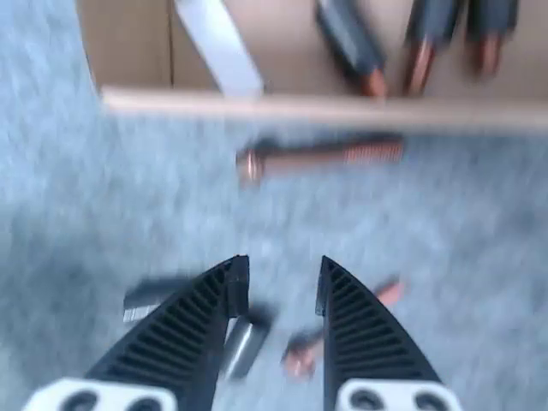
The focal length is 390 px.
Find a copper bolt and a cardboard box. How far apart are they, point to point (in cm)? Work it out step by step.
Copper bolt: at (253, 163), depth ≈ 16.8 cm
Cardboard box: at (147, 68), depth ≈ 15.2 cm
Difference in the image plane ≈ 5.4 cm
Depth difference = 16.8 − 15.2 = 1.6 cm
Total distance = √(difference in the image plane² + depth difference²) = √(5.4² + 1.6²) = 5.6 cm
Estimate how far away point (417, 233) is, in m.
0.19
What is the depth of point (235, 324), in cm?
20.1
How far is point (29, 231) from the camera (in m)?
0.20
